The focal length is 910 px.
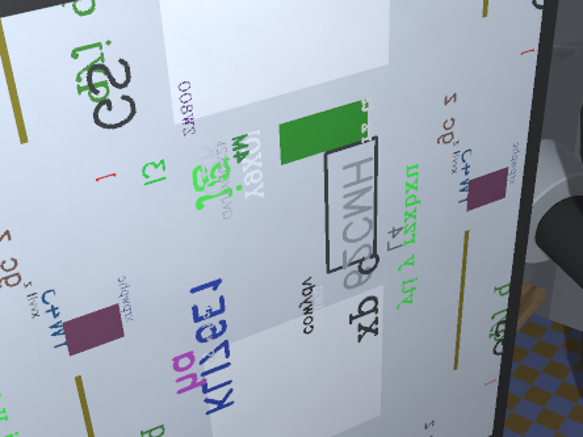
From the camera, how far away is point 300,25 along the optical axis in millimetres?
333

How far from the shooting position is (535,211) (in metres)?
0.618

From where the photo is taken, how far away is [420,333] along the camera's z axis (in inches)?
17.80

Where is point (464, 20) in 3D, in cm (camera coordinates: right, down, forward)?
(6.9, -8.0, 37.2)

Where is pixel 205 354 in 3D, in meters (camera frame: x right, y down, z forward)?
(-0.037, 0.058, 0.386)

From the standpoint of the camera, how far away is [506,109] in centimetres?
40.8

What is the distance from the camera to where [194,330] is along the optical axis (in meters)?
0.377

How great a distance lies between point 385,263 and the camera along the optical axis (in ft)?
1.363

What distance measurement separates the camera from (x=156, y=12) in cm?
30.3

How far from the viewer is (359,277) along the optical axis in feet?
1.349

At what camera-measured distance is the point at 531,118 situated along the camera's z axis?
420 millimetres
